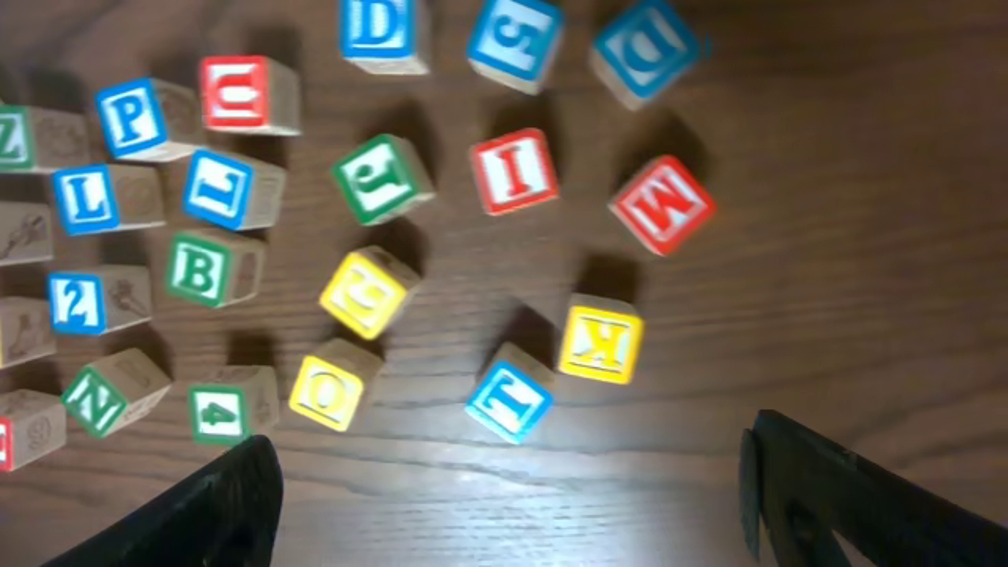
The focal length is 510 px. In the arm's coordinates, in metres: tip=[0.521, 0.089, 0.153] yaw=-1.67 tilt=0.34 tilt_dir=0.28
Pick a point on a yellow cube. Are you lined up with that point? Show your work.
Yellow cube: at (604, 333)
Going straight down, the gripper lands at: (543, 316)
Offset right in the image ≈ 0.027 m
Offset up in the image ≈ 0.000 m
Image right, in the arm's axes = (cos(yaw), sin(yaw)) = (cos(-1.67), sin(-1.67)) = (-0.099, -0.995)
Image up, in the arm's axes = (-sin(yaw), cos(yaw)) = (0.995, -0.099)
Move = offset right * image right + offset up * image up = 0.027 * (-0.099, -0.995) + 0.000 * (0.995, -0.099) = (-0.003, -0.027) m
Target = tip + move = (0.521, 0.089) + (-0.003, -0.027) = (0.518, 0.062) m
Distance to move = sqrt((-0.003)^2 + (-0.027)^2) = 0.027 m
Lined up (within 0.02 m)? 0.027 >= 0.02, so no
